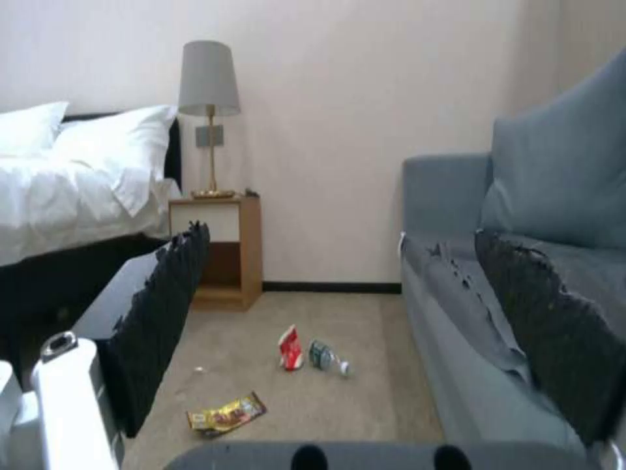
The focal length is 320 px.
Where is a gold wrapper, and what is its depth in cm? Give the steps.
Pixel: (240, 412)
Endpoints: (190, 427), (264, 404)
Size in pixels = √((264 − 190)² + (427 − 404)²) = 77 px
Actual size ≈ 20.5 cm
Depth = focal length × actual size ÷ size in pixels = 320 × 20.5 ÷ 77 = 85.2 cm
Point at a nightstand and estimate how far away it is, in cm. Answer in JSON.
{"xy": [231, 284], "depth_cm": 178.4}
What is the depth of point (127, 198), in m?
1.352
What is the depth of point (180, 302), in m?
0.099
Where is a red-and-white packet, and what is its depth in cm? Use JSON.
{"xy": [292, 360], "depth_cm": 113.3}
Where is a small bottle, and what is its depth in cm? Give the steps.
Pixel: (323, 358)
Endpoints: (308, 349), (349, 370)
Size in pixels = √((349 − 308)² + (370 − 349)²) = 46 px
Actual size ≈ 15.7 cm
Depth = focal length × actual size ÷ size in pixels = 320 × 15.7 ÷ 46 = 109.2 cm
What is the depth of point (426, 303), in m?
0.882
